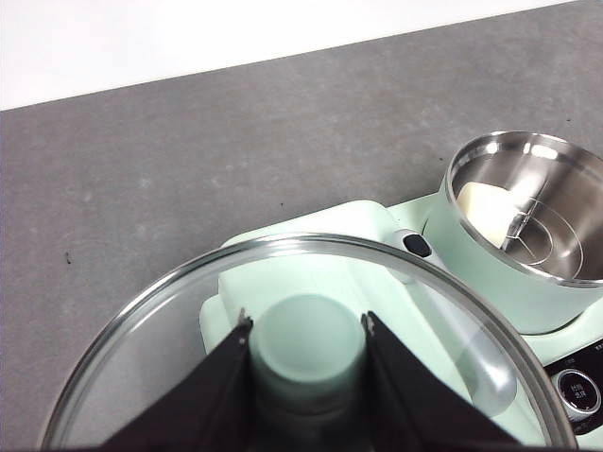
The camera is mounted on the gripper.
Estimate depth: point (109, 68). 23.6 inches
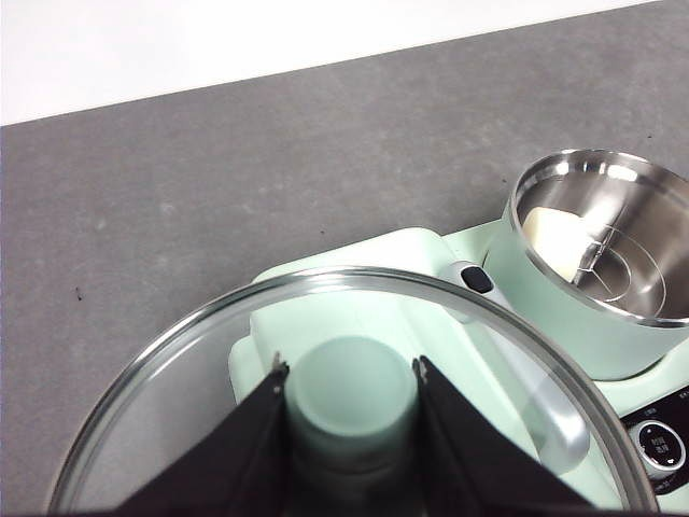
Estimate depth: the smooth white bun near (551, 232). 13.8 inches
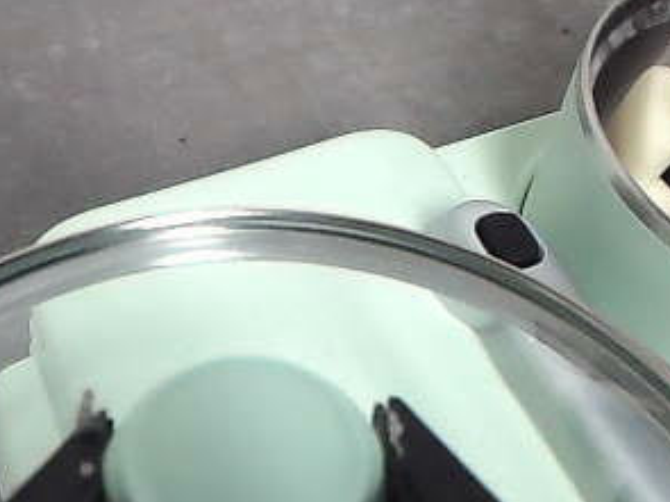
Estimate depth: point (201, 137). 19.6 inches
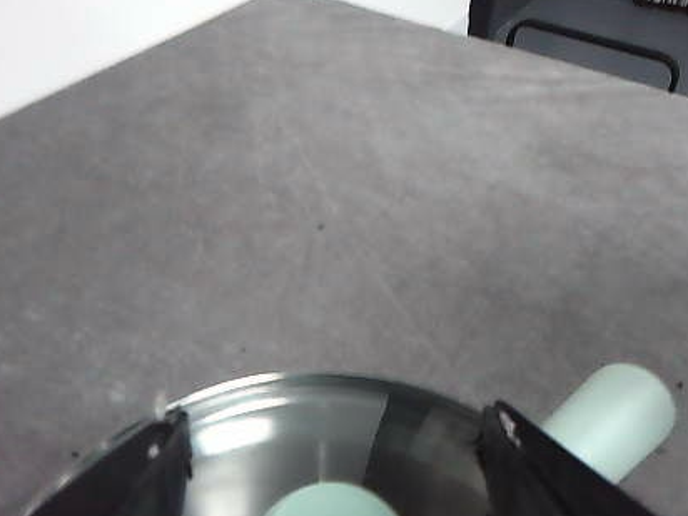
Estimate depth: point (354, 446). 9.2 inches
